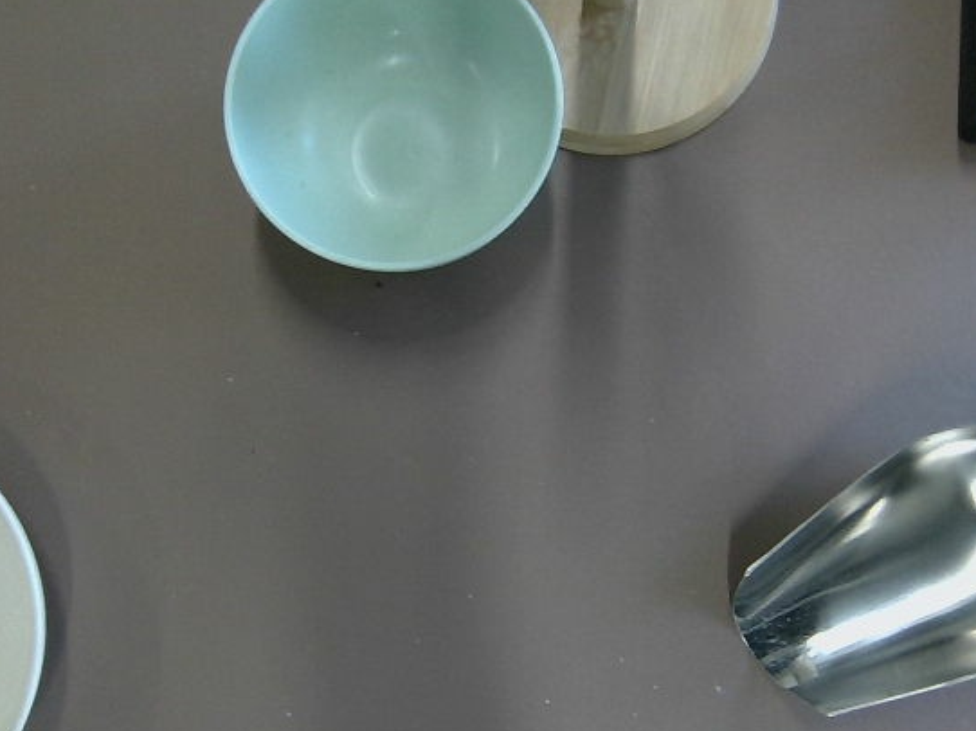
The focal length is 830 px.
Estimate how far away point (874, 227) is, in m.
0.376
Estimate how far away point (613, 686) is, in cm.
36.7
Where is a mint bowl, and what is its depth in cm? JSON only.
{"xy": [395, 107], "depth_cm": 37.5}
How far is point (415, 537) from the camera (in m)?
0.373
